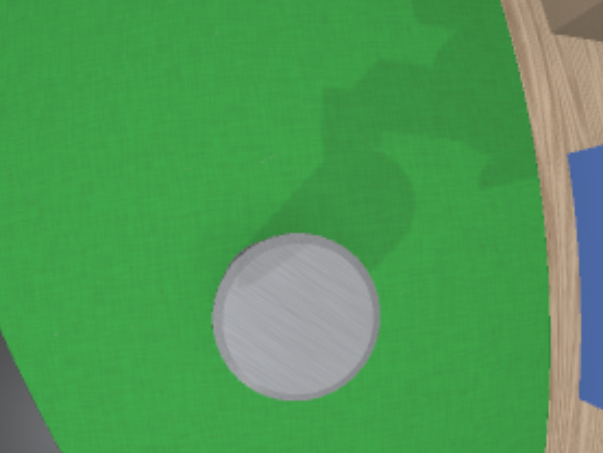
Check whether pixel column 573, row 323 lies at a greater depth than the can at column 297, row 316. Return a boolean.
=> true
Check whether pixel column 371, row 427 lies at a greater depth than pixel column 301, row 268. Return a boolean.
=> true
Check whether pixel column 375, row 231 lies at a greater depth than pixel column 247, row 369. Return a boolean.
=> true
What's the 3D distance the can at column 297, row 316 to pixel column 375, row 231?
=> roughly 14.4 centimeters
